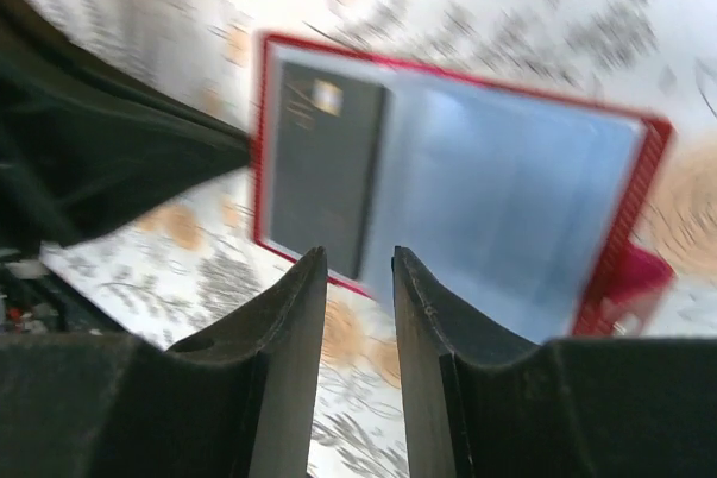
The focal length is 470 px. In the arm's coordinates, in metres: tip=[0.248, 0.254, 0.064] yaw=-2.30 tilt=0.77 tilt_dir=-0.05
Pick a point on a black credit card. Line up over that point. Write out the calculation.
Black credit card: at (332, 112)
Where the gripper would land: (413, 222)
Error right in the picture ≈ -0.040 m
Error up in the picture ≈ 0.040 m
Picture right, in the arm's axes = (cos(yaw), sin(yaw)) = (cos(-2.30), sin(-2.30)) = (-0.666, -0.746)
Picture up, in the arm's axes = (-sin(yaw), cos(yaw)) = (0.746, -0.666)
Move = error right * picture right + error up * picture up = -0.040 * (-0.666, -0.746) + 0.040 * (0.746, -0.666) = (0.056, 0.003) m
Goal = tip + move = (0.248, 0.254) + (0.056, 0.003) = (0.304, 0.257) m
Length of the move = sqrt(0.056^2 + 0.003^2) = 0.056 m
Lined up already (within 0.02 m)? 0.056 >= 0.02, so no
